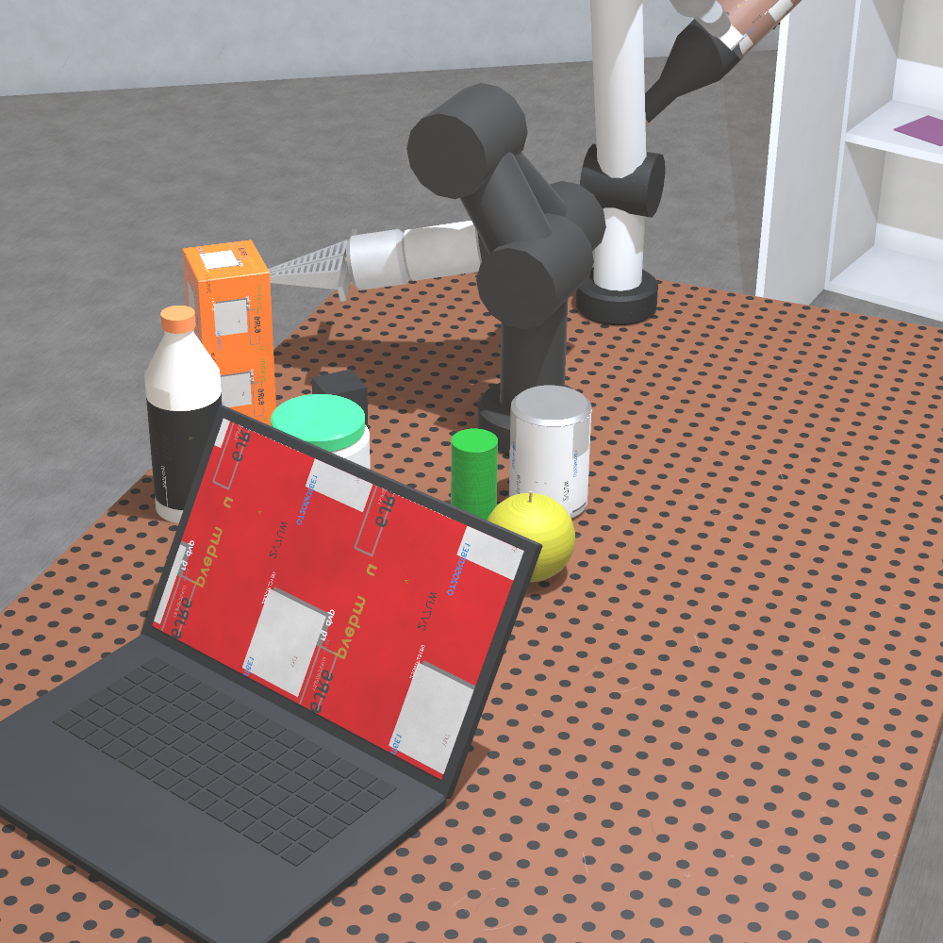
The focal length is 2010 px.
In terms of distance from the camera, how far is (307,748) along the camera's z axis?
1.562m

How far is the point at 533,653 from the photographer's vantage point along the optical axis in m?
1.692

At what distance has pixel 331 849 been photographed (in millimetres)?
1465

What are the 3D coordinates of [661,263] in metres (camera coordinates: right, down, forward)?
(0.359, -0.393, 3.798)

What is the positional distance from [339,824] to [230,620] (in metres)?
0.233

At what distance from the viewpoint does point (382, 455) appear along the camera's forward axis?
1.970 m

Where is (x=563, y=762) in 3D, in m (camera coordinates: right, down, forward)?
(0.072, 0.227, 1.570)

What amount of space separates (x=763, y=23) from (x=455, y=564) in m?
1.148

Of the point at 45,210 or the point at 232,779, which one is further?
the point at 45,210

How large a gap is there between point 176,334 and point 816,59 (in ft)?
6.006

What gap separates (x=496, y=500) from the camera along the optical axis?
6.102 feet

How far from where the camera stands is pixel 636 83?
206.1 centimetres

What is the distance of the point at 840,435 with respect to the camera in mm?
2013

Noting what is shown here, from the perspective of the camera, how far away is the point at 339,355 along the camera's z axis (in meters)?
2.149

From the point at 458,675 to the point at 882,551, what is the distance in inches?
19.72

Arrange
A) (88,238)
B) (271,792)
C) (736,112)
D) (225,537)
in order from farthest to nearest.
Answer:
(736,112) > (88,238) > (225,537) > (271,792)

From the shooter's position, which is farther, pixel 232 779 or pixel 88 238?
pixel 88 238
